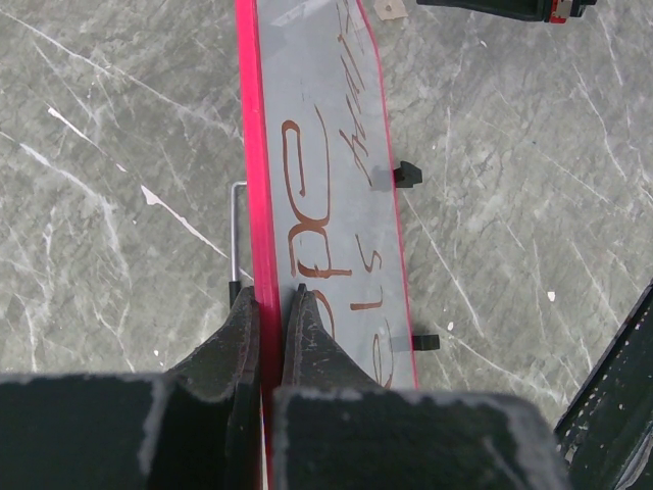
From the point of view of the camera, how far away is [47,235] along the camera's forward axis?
14.50 inches

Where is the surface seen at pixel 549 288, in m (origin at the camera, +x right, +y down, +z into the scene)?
(0.214, 0.042, 0.433)

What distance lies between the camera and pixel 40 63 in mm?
389

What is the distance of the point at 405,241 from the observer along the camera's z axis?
1.370 feet

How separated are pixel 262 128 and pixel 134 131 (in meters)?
0.305

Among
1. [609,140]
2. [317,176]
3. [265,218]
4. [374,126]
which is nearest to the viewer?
[265,218]

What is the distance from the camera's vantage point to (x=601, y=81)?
1.570 feet

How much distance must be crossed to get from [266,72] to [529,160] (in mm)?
376

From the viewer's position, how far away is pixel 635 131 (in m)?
0.476

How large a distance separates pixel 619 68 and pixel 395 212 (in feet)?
1.035

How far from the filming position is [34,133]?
0.379 m

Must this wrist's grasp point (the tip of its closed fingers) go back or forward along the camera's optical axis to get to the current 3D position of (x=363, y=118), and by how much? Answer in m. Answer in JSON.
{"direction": "forward", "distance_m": 0.157}

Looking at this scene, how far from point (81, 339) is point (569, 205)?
474 mm

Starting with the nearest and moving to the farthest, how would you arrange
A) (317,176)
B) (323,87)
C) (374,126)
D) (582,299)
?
(317,176) → (323,87) → (374,126) → (582,299)

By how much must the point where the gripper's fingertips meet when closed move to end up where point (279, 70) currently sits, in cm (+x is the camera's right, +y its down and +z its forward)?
(-0.3, -8.2, 1.3)

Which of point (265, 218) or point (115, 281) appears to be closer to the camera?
point (265, 218)

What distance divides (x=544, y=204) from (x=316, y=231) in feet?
1.149

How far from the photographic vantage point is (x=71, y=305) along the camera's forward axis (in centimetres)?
36.3

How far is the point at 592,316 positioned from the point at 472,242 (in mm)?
138

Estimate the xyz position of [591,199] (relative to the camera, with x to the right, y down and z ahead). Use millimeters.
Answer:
(266, -46, 455)

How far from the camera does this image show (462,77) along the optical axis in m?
0.454

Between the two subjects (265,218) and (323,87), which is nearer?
(265,218)

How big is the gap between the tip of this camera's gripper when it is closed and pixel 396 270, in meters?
0.216

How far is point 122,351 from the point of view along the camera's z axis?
0.364 metres

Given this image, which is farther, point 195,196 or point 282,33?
point 195,196

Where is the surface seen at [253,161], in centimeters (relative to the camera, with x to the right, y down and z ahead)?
(-2.3, -2.6, 13.7)

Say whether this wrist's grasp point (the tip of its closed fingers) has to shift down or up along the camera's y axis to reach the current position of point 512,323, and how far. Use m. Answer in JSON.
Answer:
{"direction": "down", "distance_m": 0.055}
